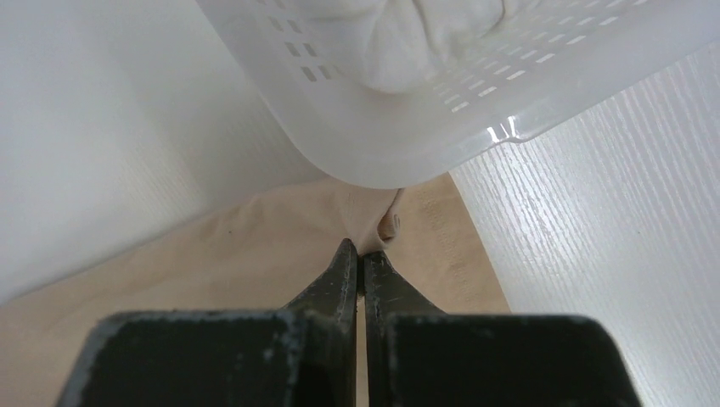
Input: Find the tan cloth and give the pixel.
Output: (255, 247)
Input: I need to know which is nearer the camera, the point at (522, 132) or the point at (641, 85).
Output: The point at (522, 132) is closest.
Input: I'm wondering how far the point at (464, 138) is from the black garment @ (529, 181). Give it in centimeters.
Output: I don't see the black garment anywhere in the frame.
